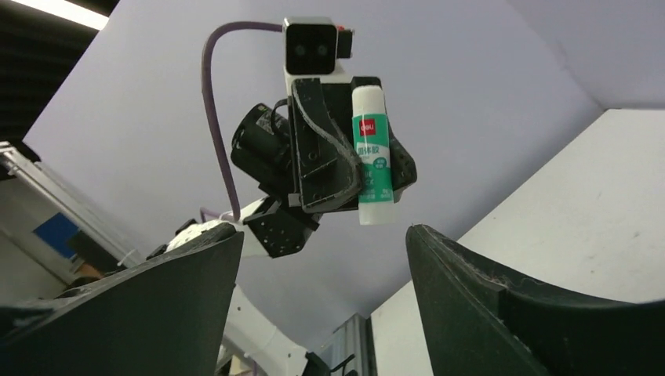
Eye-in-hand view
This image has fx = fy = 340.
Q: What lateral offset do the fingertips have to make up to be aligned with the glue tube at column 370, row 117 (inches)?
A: 1.0 in to the right
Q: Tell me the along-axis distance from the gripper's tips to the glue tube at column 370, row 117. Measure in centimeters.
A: 6.2 cm
